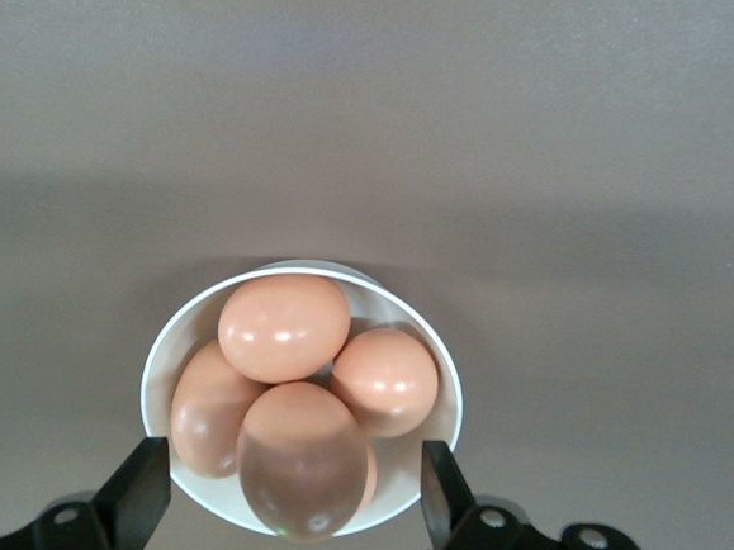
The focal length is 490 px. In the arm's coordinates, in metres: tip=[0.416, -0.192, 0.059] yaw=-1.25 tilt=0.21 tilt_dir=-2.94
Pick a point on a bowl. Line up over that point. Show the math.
Bowl: at (192, 328)
Where the gripper would land: (299, 455)
Error right in the picture ≈ -0.043 m
Error up in the picture ≈ 0.028 m
Picture right, in the arm's axes = (cos(yaw), sin(yaw)) = (cos(-1.25), sin(-1.25)) = (0.315, -0.949)
Picture up, in the arm's axes = (-sin(yaw), cos(yaw)) = (0.949, 0.315)
Move = error right * picture right + error up * picture up = -0.043 * (0.315, -0.949) + 0.028 * (0.949, 0.315) = (0.013, 0.050) m
New position = tip + move = (0.416, -0.192) + (0.013, 0.050) = (0.429, -0.142) m
Length of the move = sqrt(0.013^2 + 0.050^2) = 0.052 m
Lined up before the move (within 0.02 m)? 0.052 >= 0.02, so no
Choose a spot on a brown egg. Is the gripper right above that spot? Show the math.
Brown egg: at (301, 442)
Where the gripper would land: (299, 455)
Error right in the picture ≈ 0.002 m
Error up in the picture ≈ 0.005 m
Picture right, in the arm's axes = (cos(yaw), sin(yaw)) = (cos(-1.25), sin(-1.25)) = (0.315, -0.949)
Picture up, in the arm's axes = (-sin(yaw), cos(yaw)) = (0.949, 0.315)
Move = error right * picture right + error up * picture up = 0.002 * (0.315, -0.949) + 0.005 * (0.949, 0.315) = (0.005, 0.000) m
New position = tip + move = (0.416, -0.192) + (0.005, 0.000) = (0.421, -0.192) m
Length of the move = sqrt(0.005^2 + 0.000^2) = 0.005 m
Lined up (within 0.02 m)? 0.005 < 0.02, so yes
